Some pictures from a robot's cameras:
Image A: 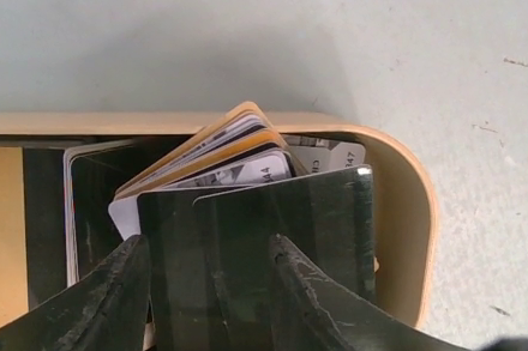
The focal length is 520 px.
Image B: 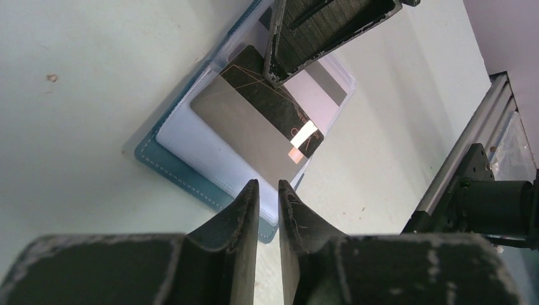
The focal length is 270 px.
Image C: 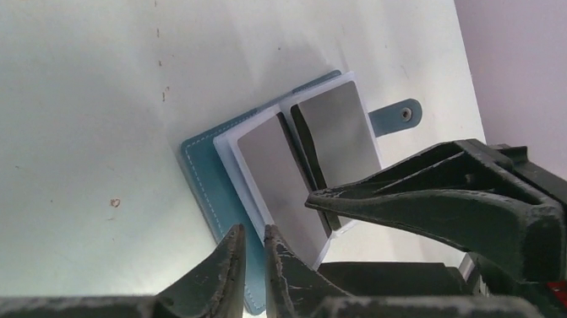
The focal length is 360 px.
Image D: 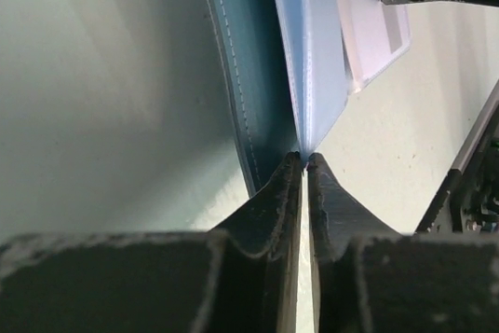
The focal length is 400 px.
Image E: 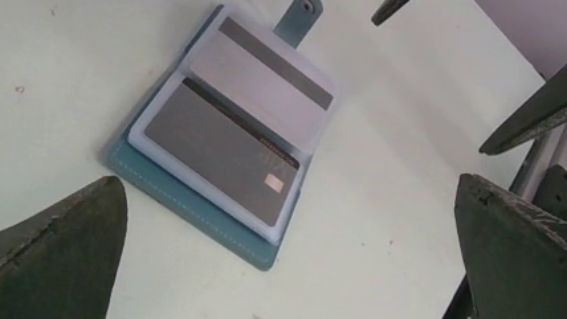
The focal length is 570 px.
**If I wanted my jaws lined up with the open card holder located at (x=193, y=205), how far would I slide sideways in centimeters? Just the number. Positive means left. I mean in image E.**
5.0

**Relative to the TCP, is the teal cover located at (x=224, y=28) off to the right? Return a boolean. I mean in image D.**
false

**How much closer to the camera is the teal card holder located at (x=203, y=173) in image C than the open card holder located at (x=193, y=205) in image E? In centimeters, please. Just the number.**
10.4

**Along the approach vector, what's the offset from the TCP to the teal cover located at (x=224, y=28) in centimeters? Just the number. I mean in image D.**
1.0

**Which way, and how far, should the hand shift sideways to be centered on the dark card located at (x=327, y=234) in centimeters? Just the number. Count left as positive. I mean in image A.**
-3.7

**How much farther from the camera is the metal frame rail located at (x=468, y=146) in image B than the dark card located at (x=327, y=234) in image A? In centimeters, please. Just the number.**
21.4

